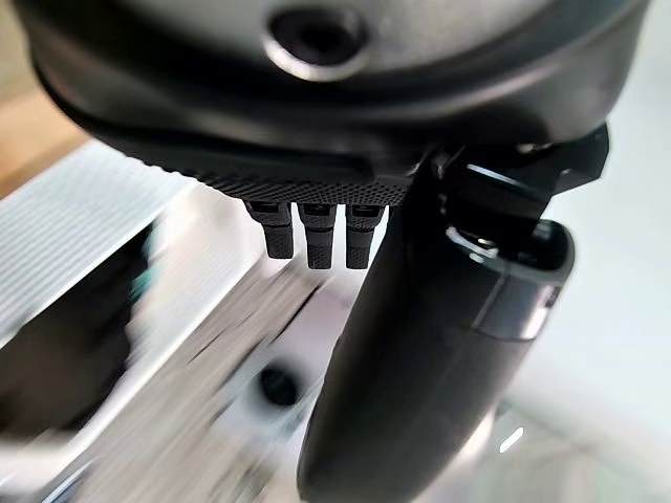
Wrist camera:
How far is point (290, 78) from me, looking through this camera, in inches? I'd say 1.7 in.
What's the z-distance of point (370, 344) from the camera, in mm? 72 mm or so.
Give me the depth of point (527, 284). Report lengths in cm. The depth is 5.5 cm.
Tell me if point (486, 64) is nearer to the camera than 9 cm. yes
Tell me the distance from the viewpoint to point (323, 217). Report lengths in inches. I'd say 5.9 in.
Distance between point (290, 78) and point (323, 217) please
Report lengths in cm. Close to 10.6 cm.
